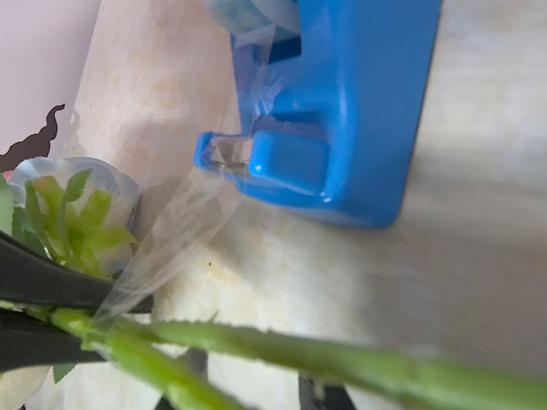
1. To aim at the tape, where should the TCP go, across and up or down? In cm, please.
Left 0.2 centimetres, up 7.7 centimetres
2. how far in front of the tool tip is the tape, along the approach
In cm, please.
4.5 centimetres
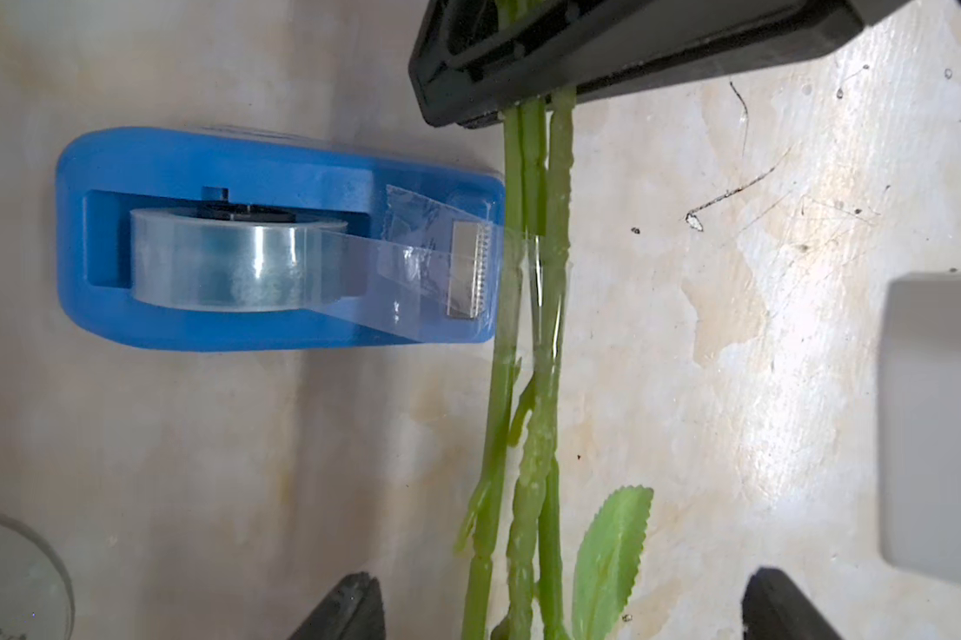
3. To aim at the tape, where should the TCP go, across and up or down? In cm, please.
Left 8.1 centimetres, up 2.9 centimetres
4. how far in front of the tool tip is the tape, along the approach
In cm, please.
6.4 centimetres
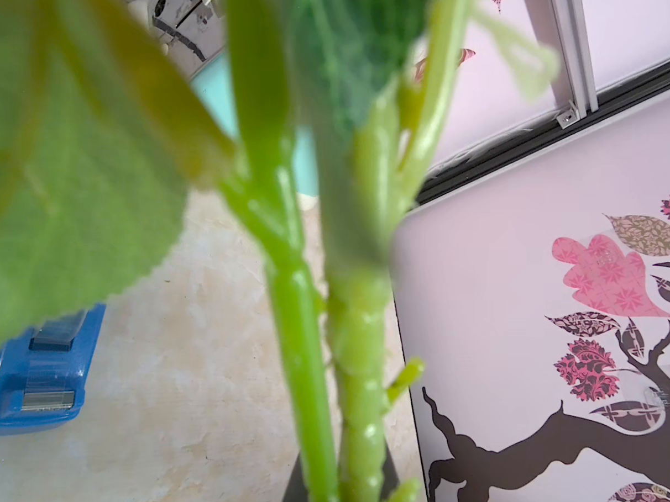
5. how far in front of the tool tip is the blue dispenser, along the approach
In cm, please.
9.6 centimetres
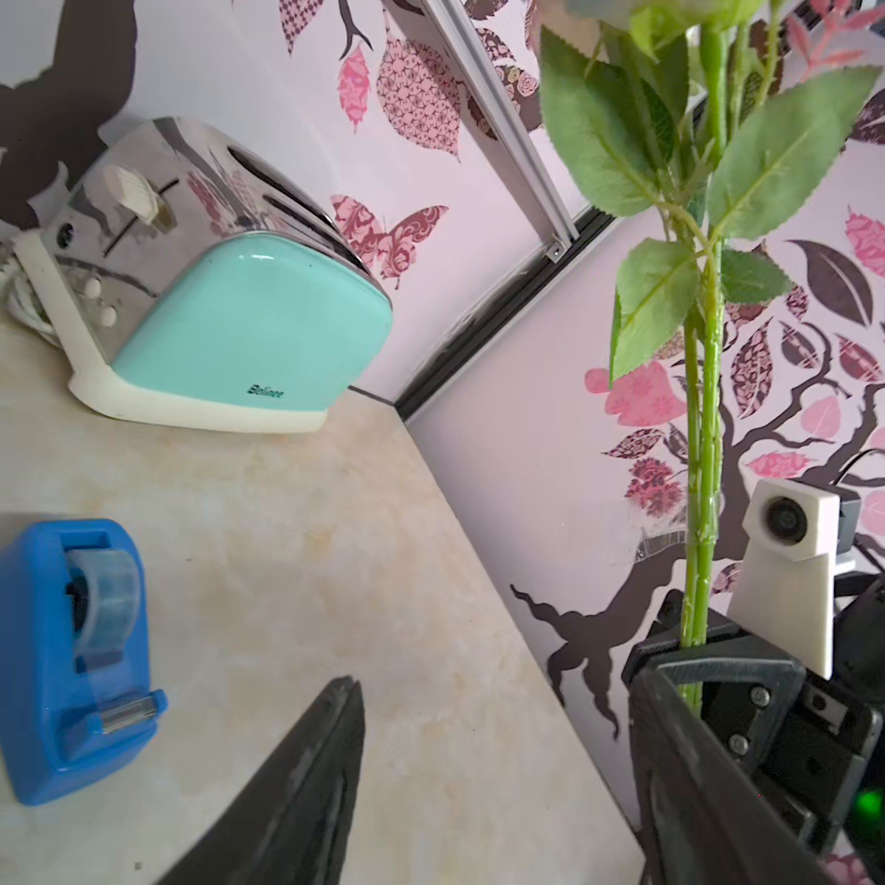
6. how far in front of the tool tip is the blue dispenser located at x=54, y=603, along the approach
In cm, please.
11.6 centimetres
